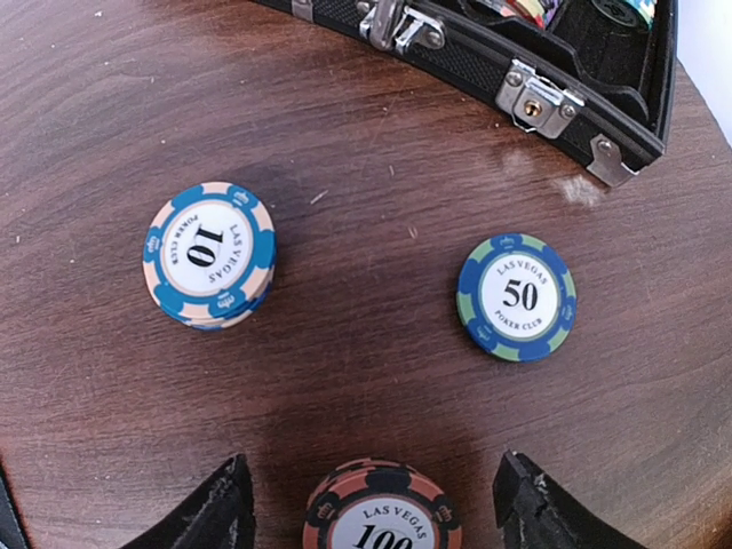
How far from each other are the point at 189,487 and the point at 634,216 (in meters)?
0.185

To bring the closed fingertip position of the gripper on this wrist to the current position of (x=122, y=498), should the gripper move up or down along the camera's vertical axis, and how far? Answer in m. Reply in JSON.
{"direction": "down", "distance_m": 0.020}

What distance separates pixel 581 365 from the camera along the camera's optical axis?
113 millimetres

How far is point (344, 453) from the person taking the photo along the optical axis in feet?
0.341

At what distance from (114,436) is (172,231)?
7.1 centimetres

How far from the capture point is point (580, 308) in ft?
0.387

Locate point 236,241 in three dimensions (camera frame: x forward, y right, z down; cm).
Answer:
(10.0, -3.7, -0.8)

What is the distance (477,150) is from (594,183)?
1.93 inches

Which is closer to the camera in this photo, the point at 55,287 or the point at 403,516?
the point at 403,516

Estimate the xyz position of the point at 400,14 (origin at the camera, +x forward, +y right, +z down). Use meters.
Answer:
(0.107, 0.009, -0.084)

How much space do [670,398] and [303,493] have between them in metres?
0.134

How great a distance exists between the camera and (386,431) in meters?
0.106

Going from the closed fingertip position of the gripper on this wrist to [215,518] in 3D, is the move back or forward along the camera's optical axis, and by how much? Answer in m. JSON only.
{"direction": "back", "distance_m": 0.028}

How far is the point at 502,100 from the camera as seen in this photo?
4.85 inches

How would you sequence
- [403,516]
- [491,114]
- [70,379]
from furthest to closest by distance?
1. [491,114]
2. [70,379]
3. [403,516]

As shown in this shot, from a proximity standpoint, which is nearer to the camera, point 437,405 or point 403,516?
point 403,516

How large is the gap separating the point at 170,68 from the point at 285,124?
66mm

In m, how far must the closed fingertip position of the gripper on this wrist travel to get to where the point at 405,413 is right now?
0.022

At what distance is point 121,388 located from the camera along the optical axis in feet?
0.341

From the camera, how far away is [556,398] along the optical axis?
110 millimetres

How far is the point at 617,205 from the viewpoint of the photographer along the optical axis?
129mm

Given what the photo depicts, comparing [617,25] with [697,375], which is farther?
[617,25]

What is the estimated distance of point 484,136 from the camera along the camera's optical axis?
13.3 cm

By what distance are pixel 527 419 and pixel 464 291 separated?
4.6 cm

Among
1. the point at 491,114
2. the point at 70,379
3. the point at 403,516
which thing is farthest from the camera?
the point at 491,114

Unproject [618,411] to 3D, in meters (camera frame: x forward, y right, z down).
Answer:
(0.109, 0.085, 0.048)

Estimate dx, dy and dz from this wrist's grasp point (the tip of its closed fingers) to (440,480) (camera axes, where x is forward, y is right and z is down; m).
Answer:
(0.011, 0.019, 0.008)
